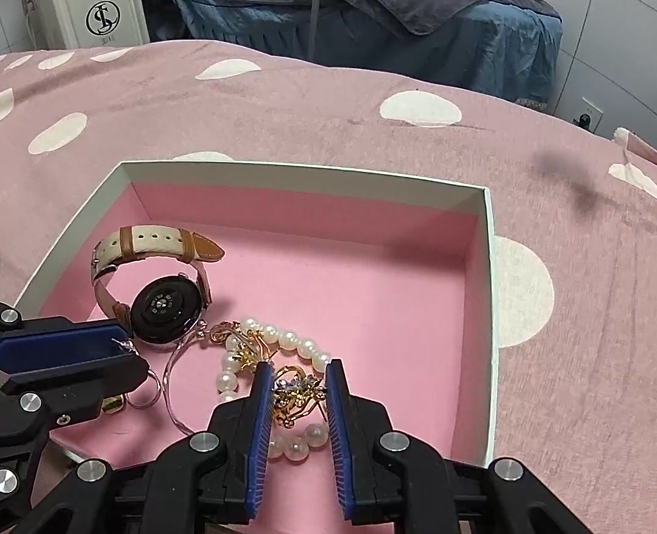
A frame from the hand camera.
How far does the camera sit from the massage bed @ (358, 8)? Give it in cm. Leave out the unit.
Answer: 61.1
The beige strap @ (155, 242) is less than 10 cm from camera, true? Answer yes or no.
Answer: No
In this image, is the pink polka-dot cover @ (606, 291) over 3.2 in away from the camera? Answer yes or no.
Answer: Yes
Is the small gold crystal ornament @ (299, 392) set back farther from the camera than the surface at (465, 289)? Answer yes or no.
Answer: No
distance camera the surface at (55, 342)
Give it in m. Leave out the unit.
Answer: 0.104
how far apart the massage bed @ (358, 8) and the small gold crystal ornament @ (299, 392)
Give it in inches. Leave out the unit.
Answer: 28.9
